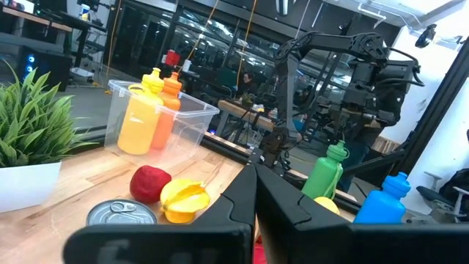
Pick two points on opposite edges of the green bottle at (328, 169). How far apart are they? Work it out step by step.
Physical size ≈ 7.1 cm
Opposite edges: (315, 163), (340, 176)
Size in pixels = √((340 - 315)² + (176 - 163)²) = 28 px
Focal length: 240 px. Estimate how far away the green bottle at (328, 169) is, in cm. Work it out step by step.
Distance = focal length × physical size / size in pixels = 240 × 7.1 / 28 = 60.9 cm
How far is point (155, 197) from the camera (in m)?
0.39
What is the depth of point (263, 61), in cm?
461.9
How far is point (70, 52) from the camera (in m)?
3.68
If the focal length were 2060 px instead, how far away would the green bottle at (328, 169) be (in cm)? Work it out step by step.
Distance = focal length × physical size / size in pixels = 2060 × 7.1 / 28 = 522.4 cm
